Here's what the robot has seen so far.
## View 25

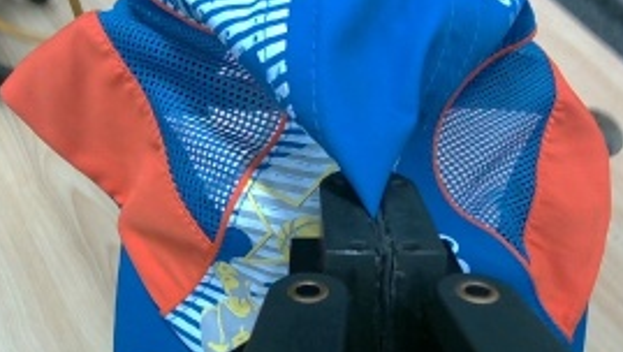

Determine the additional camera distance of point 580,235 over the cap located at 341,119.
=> Roughly 35 millimetres
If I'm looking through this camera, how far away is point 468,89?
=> Roughly 136 millimetres
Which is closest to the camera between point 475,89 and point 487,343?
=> Point 487,343
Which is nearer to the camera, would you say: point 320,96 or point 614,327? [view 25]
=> Point 320,96
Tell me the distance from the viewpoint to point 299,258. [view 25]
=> Roughly 94 millimetres
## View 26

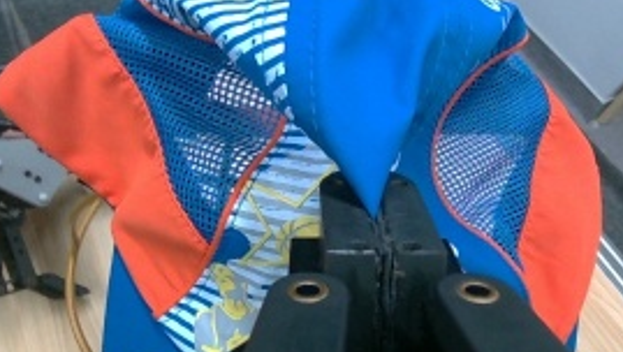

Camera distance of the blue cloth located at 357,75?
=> Roughly 106 millimetres
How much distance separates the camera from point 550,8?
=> Roughly 1469 millimetres
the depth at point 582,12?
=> Roughly 1386 millimetres
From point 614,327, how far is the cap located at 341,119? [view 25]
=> Roughly 351 millimetres
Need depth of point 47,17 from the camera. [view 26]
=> Roughly 1394 millimetres
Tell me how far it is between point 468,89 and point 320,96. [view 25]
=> Roughly 54 millimetres
